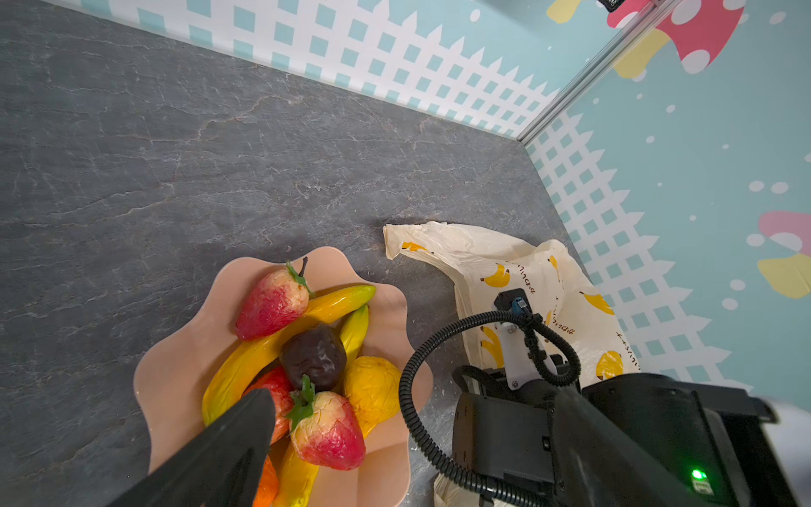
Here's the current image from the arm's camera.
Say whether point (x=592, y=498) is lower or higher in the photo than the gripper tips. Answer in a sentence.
Point (x=592, y=498) is lower in the photo.
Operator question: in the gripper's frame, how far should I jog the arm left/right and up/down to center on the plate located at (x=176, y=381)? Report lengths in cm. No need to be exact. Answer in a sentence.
To line the gripper up with the plate located at (x=176, y=381) in its own frame, it should move 19 cm left and 11 cm down.
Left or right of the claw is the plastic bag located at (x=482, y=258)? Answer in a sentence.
The plastic bag located at (x=482, y=258) lies to the gripper's right.
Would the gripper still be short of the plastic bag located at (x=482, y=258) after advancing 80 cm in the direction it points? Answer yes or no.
No.
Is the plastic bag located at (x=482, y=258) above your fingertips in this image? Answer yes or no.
Yes.
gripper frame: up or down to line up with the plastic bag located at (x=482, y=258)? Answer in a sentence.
In the gripper's frame, pointing straight at the plastic bag located at (x=482, y=258) requires the gripper to move down.
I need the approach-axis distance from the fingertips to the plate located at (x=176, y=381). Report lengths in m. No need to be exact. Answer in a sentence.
Only counting the approach direction, the plate located at (x=176, y=381) is forward of the fingertip plane by 0.10 m.
